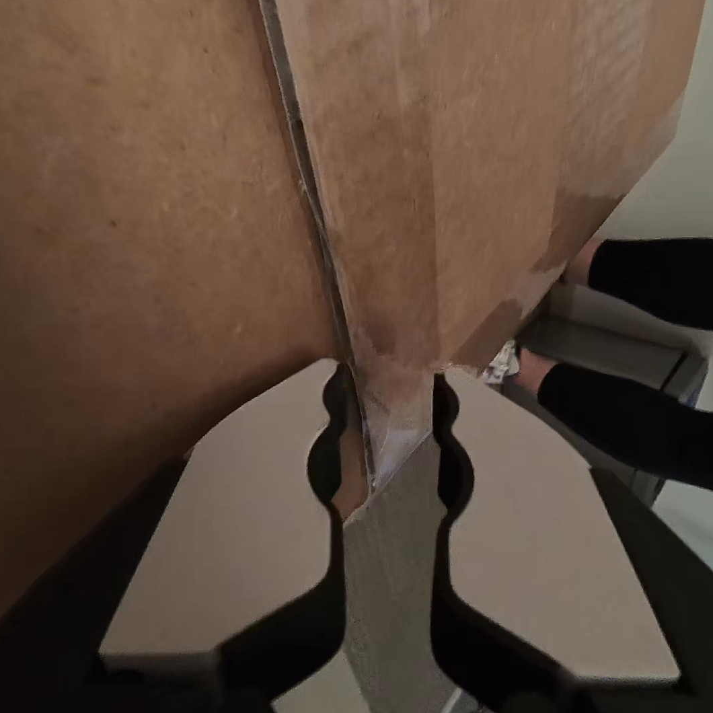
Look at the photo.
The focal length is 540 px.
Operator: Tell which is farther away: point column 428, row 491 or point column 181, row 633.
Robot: point column 428, row 491
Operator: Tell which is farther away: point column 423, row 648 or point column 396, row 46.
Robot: point column 423, row 648
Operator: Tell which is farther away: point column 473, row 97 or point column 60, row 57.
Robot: point column 473, row 97
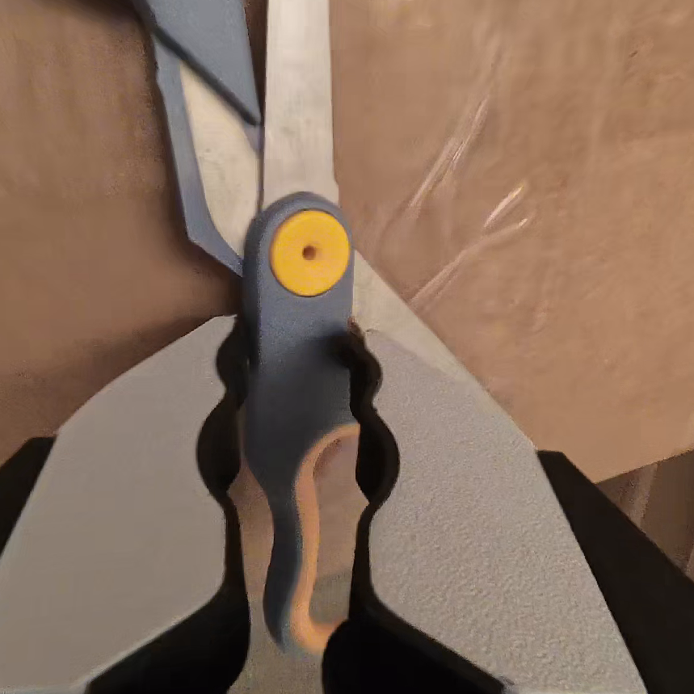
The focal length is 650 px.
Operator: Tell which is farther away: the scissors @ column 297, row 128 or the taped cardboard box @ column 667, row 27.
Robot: taped cardboard box
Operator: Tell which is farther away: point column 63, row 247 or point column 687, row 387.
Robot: point column 687, row 387
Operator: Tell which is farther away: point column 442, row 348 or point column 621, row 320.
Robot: point column 621, row 320
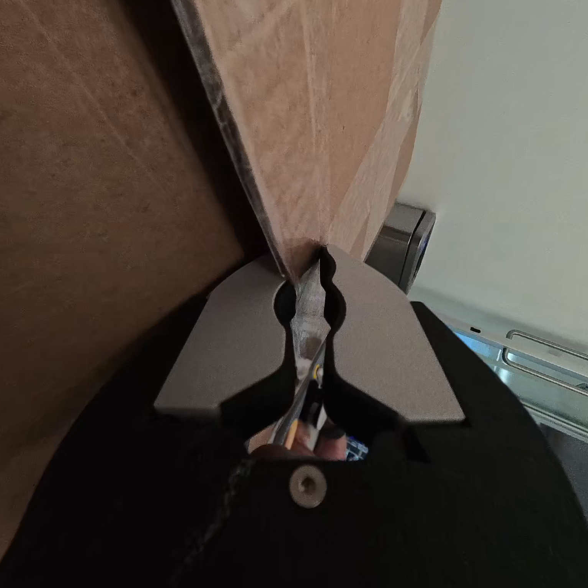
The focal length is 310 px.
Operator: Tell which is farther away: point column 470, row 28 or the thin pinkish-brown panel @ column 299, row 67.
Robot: point column 470, row 28
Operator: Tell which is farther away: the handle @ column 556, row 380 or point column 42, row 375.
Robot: handle @ column 556, row 380
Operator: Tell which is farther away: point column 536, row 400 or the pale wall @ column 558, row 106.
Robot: point column 536, row 400
